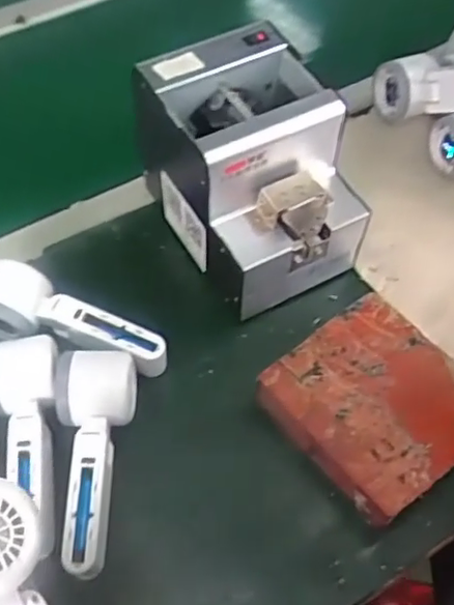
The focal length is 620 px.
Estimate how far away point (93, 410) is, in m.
0.434
